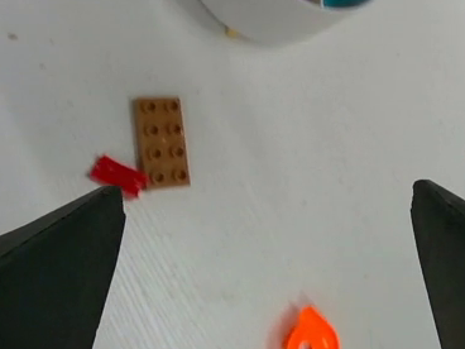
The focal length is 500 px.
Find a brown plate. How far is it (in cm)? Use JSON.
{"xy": [159, 142], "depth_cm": 33.9}
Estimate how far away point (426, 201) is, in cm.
13.2
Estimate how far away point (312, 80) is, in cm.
43.9
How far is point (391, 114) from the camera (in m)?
0.486
